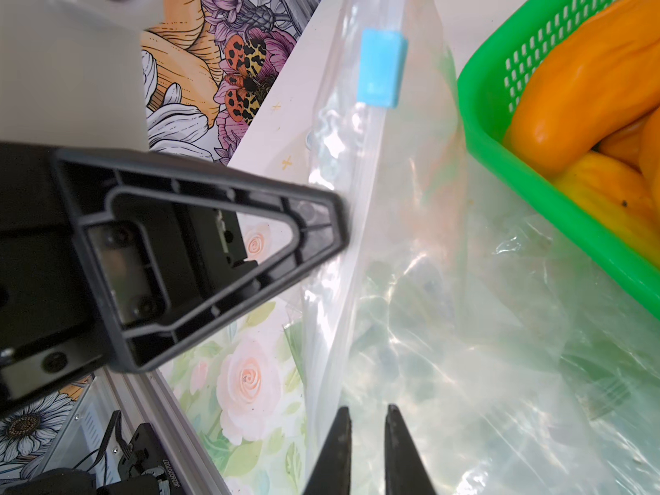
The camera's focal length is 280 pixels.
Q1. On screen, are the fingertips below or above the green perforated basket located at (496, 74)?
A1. The fingertips appear below the green perforated basket located at (496, 74) in the shot.

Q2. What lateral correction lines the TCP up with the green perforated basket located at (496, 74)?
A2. The left/right gap between the gripper fingers and the green perforated basket measures 4.0in right.

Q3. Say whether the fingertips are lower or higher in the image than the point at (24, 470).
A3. In the image, the fingertips appear higher than the point at (24, 470).

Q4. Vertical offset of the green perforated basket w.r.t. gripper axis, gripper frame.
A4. Viewed through the wrist-mounted camera, the green perforated basket is displaced vertically from the gripper's boresight by 4.4in up.

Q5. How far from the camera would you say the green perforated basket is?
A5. In camera coordinates, the green perforated basket has a depth of 8.8in.

